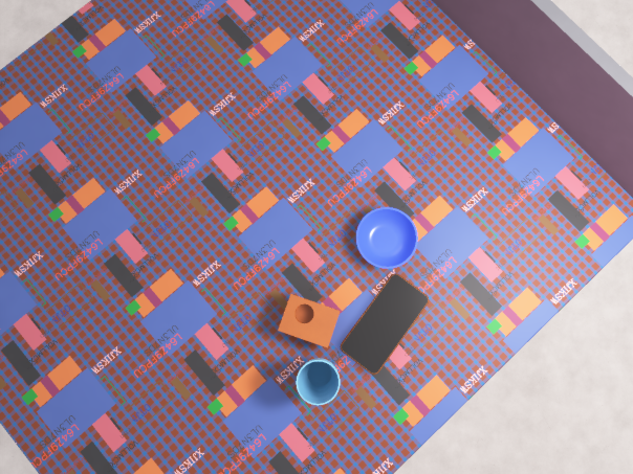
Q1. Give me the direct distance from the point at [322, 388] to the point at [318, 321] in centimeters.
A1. About 10.3 cm

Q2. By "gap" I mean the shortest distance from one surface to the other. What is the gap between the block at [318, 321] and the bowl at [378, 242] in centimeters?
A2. About 8.4 cm

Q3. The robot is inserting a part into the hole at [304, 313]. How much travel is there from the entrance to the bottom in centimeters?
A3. About 1.8 cm

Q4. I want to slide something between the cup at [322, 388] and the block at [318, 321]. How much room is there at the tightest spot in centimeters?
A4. About 1.5 cm

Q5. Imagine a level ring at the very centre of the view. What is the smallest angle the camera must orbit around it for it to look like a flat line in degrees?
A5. About 82 deg

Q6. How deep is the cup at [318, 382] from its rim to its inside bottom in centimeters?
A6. About 8.1 cm

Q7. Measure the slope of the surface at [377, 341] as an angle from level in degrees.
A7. About 0 deg

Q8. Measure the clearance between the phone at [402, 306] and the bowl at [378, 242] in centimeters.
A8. About 1.7 cm

